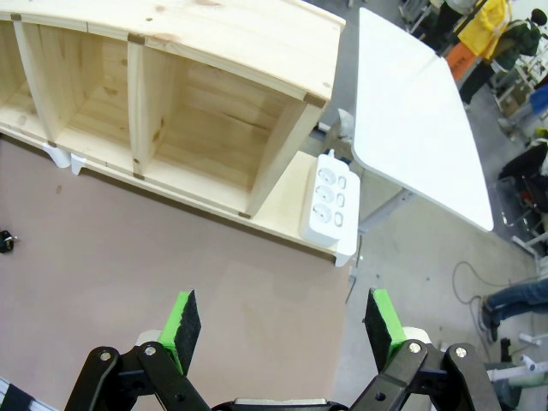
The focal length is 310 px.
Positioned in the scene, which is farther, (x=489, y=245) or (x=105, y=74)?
(x=489, y=245)

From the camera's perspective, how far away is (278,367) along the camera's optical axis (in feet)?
1.571

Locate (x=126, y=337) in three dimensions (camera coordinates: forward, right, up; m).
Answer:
(0.421, -0.232, -0.197)

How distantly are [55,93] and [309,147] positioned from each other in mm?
1756

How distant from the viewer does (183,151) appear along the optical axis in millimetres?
522

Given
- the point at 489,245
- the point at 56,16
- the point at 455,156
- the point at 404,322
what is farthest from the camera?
the point at 489,245

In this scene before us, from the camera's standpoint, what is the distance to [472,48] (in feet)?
7.252

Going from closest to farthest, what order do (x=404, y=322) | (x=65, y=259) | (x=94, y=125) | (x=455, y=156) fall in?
1. (x=65, y=259)
2. (x=94, y=125)
3. (x=455, y=156)
4. (x=404, y=322)

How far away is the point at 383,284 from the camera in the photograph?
1712 millimetres

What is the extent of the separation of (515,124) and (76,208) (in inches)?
204.91

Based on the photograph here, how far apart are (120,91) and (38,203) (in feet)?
0.874

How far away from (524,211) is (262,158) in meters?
3.697

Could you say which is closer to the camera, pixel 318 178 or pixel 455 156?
pixel 318 178

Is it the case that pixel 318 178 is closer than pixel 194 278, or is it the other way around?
pixel 194 278

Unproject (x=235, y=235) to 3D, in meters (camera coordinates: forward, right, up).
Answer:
(0.559, -0.070, -0.043)

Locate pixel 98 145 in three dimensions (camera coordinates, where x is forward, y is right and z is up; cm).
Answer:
(47.1, -30.5, 11.6)

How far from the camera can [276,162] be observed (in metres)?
0.380

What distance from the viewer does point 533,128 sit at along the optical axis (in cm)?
339.6

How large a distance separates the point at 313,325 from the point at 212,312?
0.600ft

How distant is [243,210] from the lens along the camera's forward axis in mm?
513

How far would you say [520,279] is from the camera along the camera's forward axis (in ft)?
7.382

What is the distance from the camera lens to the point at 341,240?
55.8 cm

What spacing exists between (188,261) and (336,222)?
0.265m
